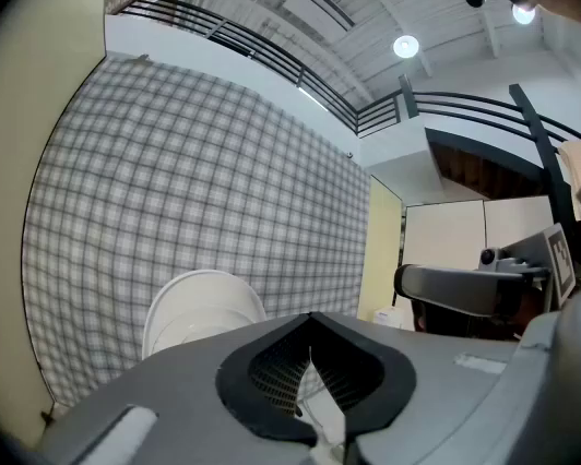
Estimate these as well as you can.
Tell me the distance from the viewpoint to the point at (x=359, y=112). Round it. 2.2 m
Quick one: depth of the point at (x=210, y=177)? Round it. 0.5 m
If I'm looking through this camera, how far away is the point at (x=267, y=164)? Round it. 0.7 m
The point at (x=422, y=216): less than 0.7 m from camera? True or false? false
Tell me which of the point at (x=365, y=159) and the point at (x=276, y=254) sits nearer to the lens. the point at (x=276, y=254)
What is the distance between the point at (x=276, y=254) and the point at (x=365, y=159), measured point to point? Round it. 2.3 m
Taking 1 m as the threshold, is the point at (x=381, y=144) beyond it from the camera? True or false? true
